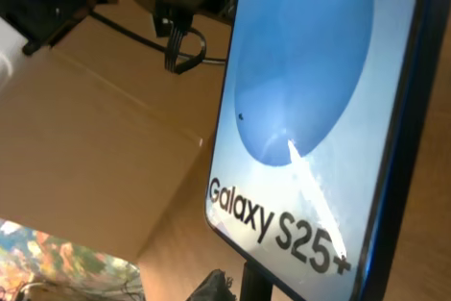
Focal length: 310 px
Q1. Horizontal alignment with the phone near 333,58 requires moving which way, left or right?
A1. right

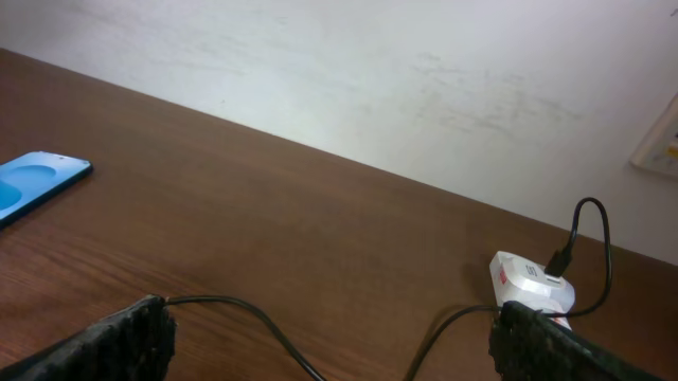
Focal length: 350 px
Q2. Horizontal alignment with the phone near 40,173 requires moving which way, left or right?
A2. left

